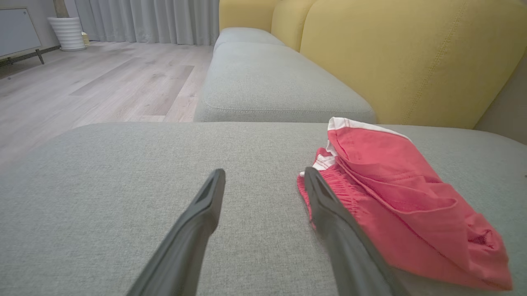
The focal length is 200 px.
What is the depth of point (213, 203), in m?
0.083
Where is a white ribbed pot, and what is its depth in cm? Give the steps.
Location: (66, 25)
Edge pixels: (56, 35), (81, 29)
Size in pixels = sqrt((81 - 56)**2 + (35 - 29)**2) = 26 px
Actual size ~ 28.7 cm
Depth = focal length * actual size / size in pixels = 200 * 28.7 / 26 = 220.8 cm
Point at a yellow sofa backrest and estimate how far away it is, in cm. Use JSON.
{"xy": [423, 54], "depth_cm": 51.6}
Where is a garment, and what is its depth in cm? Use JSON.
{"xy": [436, 239], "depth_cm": 14.5}
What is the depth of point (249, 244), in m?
0.185
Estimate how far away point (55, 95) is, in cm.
131.1
